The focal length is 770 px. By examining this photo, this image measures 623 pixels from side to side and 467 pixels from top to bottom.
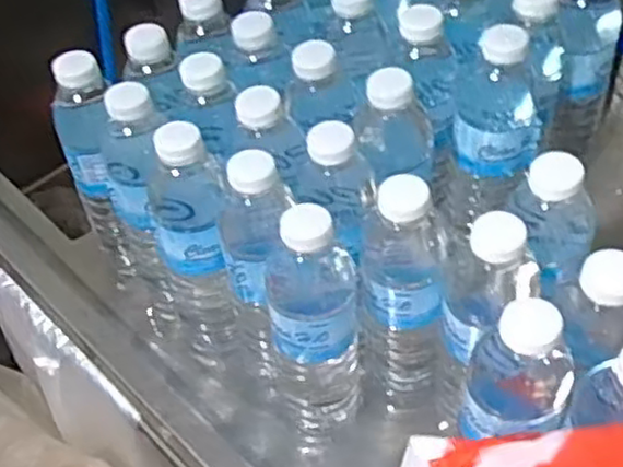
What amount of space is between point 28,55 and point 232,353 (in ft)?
2.541

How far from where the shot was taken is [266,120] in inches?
21.31

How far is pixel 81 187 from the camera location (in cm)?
64.0

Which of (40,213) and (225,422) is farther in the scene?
(40,213)

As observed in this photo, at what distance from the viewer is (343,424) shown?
0.599 meters

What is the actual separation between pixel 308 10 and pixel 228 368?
1.033ft

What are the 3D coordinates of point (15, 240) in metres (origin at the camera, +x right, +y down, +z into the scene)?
(-0.286, 0.008, 0.744)

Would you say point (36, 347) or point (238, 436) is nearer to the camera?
point (238, 436)

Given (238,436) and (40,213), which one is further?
(40,213)

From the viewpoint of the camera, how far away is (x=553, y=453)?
0.991 ft

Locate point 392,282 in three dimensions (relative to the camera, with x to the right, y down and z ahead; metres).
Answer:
(0.055, 0.034, 0.515)

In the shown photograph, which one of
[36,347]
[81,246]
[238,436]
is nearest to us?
[238,436]

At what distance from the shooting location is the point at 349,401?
605 millimetres

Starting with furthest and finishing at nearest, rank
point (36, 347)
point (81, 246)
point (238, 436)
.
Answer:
1. point (36, 347)
2. point (81, 246)
3. point (238, 436)

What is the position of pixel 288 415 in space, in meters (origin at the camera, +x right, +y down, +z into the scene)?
(-0.019, 0.146, 0.602)

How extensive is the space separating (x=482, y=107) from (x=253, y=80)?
0.190 meters

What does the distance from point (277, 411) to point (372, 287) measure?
15.4 centimetres

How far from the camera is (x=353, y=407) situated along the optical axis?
23.93 inches

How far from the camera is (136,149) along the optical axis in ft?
1.886

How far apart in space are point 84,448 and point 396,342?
30.33 inches

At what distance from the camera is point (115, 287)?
71.5 centimetres

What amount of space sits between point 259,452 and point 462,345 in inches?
7.68

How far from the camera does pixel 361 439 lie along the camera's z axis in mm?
605
